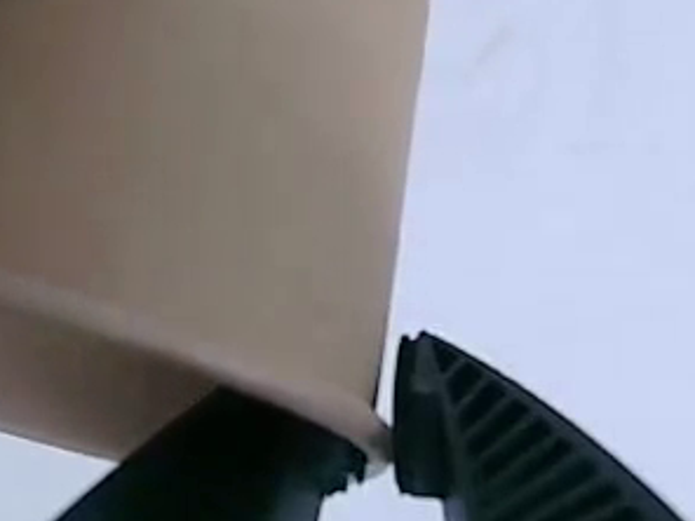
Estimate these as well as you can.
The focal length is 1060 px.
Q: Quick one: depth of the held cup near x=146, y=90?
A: It's roughly 4.0 inches from the lens.
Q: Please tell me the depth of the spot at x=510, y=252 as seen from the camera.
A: I'd say 9.3 inches.
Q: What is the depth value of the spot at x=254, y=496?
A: The spot at x=254, y=496 sits about 4.2 inches away.
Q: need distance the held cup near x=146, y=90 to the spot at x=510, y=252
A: Roughly 5.8 inches in a straight line.
